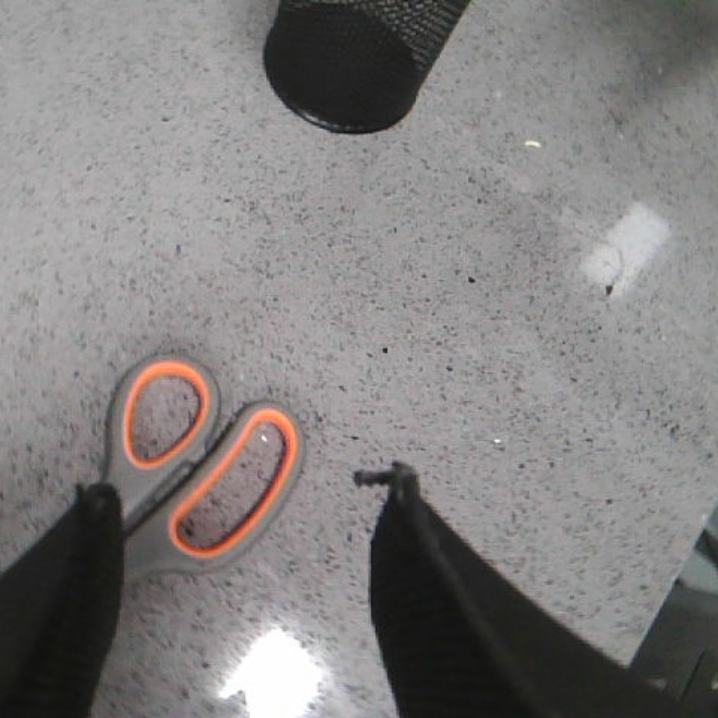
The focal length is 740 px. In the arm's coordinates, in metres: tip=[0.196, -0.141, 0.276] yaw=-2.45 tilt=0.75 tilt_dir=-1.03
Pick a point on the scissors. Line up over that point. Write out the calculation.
Scissors: pixel (159, 486)
Spot straight below the gripper: (173, 586)
Error right in the image: about -0.007 m
Error up in the image: about 0.033 m
Image right, in the arm's axes = (cos(yaw), sin(yaw)) = (cos(-2.45), sin(-2.45)) = (-0.770, -0.638)
Image up, in the arm's axes = (-sin(yaw), cos(yaw)) = (0.638, -0.770)
Move = error right * image right + error up * image up = -0.007 * (-0.770, -0.638) + 0.033 * (0.638, -0.770) = (0.026, -0.021) m
New position = tip + move = (0.196, -0.141) + (0.026, -0.021) = (0.222, -0.162) m
Distance to move = sqrt(0.026^2 + (-0.021)^2) = 0.033 m
Lined up to begin with (within 0.02 m)? 0.033 >= 0.02, so no
